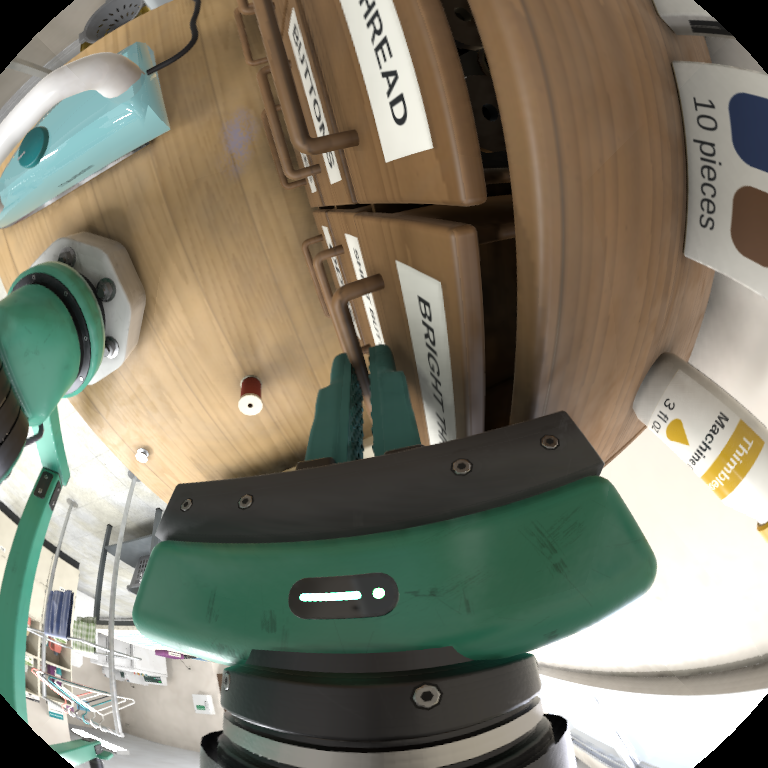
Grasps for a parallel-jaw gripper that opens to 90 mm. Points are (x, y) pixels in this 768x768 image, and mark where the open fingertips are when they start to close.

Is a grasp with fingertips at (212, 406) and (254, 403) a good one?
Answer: No

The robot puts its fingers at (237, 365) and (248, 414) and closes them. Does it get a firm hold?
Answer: Yes

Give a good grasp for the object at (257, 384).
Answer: [[231, 389], [270, 391]]

